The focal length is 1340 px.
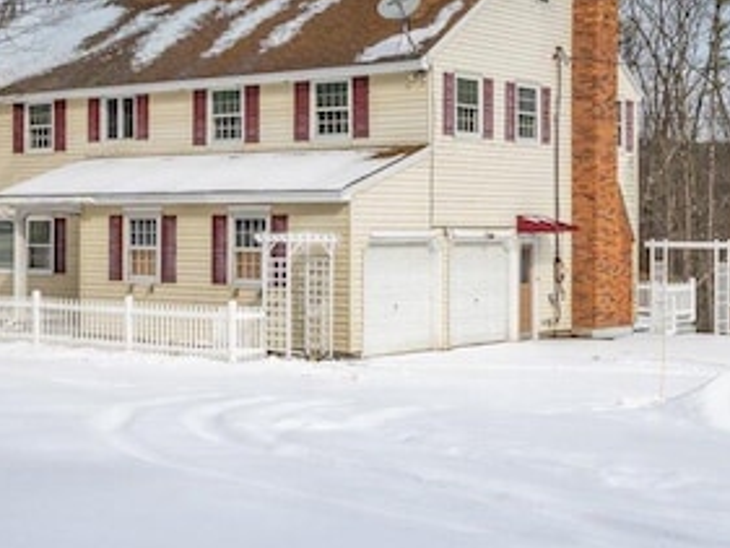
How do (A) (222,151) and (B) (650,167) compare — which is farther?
(B) (650,167)

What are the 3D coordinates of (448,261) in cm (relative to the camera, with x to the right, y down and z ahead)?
(156, -25, 2572)

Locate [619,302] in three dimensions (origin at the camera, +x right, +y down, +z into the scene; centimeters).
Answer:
(549, 60, 2995)

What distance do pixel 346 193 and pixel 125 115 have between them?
8.03m

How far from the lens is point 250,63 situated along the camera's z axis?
2691cm

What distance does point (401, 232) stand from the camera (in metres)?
24.2

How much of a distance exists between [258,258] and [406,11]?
18.7 feet

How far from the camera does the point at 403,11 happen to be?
26.0 m

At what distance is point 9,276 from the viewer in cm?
3001

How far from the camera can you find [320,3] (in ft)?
93.7

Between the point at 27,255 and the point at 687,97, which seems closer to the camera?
the point at 27,255

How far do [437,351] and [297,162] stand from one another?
4.42 m

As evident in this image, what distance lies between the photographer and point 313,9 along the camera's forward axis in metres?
28.5

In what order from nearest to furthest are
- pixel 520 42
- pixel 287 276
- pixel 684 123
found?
pixel 287 276, pixel 520 42, pixel 684 123

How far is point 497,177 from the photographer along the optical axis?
27.0 metres

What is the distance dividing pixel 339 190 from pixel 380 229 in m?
1.42

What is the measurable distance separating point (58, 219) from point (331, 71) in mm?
7224

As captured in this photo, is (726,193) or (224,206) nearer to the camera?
(224,206)

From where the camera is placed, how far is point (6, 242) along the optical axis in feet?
99.8

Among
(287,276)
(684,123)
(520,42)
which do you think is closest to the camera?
(287,276)

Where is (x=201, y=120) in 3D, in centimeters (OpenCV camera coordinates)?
(-339, -318, 2752)

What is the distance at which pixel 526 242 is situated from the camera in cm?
2841

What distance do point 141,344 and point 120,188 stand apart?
4.00 meters
